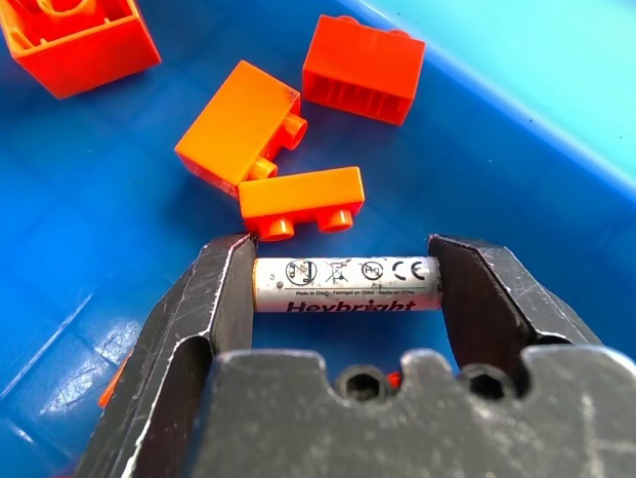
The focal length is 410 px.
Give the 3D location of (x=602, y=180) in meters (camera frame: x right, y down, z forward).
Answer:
(0.082, -0.017, 0.116)

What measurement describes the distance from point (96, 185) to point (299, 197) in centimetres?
6.0

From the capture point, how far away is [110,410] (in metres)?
0.056

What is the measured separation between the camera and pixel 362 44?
0.111 m

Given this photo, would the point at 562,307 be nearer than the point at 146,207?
Yes

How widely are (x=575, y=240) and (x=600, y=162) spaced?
2.5cm

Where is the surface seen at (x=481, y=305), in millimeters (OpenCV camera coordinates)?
(32, 13, 79)

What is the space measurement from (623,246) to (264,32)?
0.123 metres

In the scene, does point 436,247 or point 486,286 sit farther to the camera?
point 436,247

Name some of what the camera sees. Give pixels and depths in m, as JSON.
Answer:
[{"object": "battery", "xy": [346, 284], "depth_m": 0.096}]

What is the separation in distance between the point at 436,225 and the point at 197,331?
7.4 centimetres

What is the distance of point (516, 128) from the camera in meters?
0.119

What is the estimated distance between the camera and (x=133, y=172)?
0.372 feet

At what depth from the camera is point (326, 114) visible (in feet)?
0.397

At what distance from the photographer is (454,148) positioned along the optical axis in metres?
0.119

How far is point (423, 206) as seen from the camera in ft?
0.374

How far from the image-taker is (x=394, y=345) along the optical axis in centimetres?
10.4
